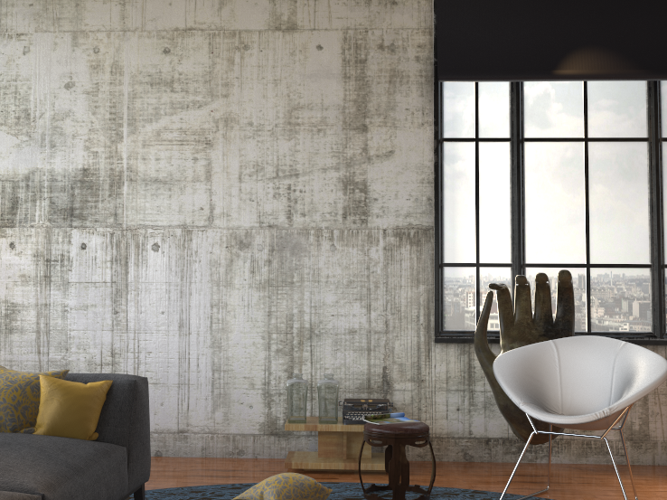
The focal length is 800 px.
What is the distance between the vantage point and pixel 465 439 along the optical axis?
639 centimetres

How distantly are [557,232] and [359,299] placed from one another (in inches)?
67.3

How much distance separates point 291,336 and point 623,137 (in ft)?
10.4

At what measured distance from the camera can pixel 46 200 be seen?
6.57m

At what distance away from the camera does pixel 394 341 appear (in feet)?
21.2

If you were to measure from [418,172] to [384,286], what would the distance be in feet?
3.18

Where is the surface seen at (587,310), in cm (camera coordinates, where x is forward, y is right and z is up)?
(655, 206, -49)

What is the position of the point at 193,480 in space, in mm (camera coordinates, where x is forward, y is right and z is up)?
(5504, -968, -1598)

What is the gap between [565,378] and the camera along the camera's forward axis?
17.3 feet

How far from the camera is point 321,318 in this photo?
21.2 feet

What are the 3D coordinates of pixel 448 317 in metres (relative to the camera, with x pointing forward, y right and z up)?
(6.57, 0.94, -0.55)

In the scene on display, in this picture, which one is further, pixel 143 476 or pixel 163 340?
pixel 163 340

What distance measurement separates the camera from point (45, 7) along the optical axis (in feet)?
22.0

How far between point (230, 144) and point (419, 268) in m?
1.86

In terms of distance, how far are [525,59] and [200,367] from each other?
3643 millimetres

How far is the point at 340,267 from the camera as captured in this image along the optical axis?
651 cm

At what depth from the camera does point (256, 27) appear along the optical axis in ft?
21.9

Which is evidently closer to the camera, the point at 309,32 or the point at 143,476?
the point at 143,476

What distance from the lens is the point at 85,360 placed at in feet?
21.2

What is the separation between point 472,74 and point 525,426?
2775 mm
